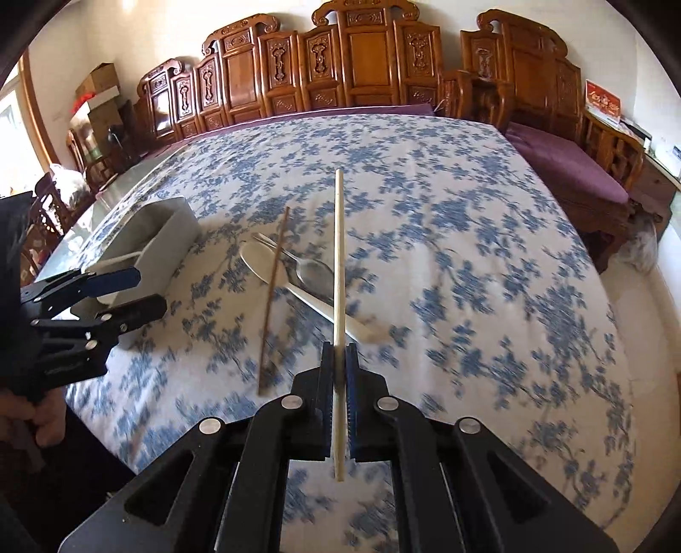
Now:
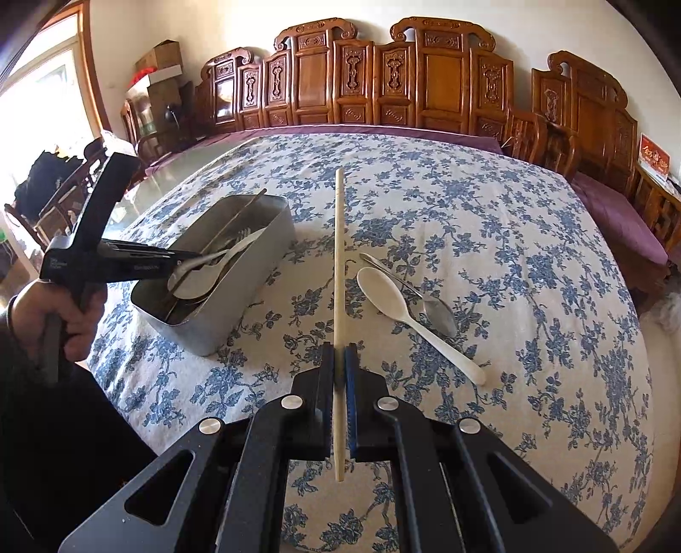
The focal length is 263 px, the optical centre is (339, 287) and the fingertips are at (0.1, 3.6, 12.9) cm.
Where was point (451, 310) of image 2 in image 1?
[331, 269]
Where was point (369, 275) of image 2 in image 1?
[253, 250]
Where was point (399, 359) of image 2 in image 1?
[275, 325]
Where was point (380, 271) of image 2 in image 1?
[265, 245]
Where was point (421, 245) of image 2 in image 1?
[311, 213]
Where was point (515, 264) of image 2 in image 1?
[416, 213]
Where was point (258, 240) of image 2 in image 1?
[155, 241]
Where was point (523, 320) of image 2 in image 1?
[421, 268]
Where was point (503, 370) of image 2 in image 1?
[392, 324]
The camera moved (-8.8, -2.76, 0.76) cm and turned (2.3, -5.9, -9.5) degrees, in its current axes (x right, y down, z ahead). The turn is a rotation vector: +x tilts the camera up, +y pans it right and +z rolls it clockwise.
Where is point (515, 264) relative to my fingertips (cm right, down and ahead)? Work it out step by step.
Match in image 1: (416, 213)
Lens distortion: too large to triangulate
Estimated depth ≈ 27.2 cm
Right of the camera ≈ 21.9 cm
Down from the camera ≈ -2.8 cm
From the fingertips = (right, down, depth) - fingertips = (21.9, -2.8, 27.2) - (0.1, 3.6, 12.9) = (21.8, -6.4, 14.3) cm
Between the fingers? no
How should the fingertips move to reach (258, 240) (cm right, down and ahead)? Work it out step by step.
Match in image 1: (155, 241)
Lens distortion: too large to triangulate
Estimated depth ≈ 26.0 cm
Right of the camera ≈ -8.3 cm
Down from the camera ≈ -4.9 cm
From the fingertips = (right, down, depth) - fingertips = (-8.3, -4.9, 26.0) - (0.1, 3.6, 12.9) = (-8.4, -8.5, 13.1) cm
Between the fingers? no
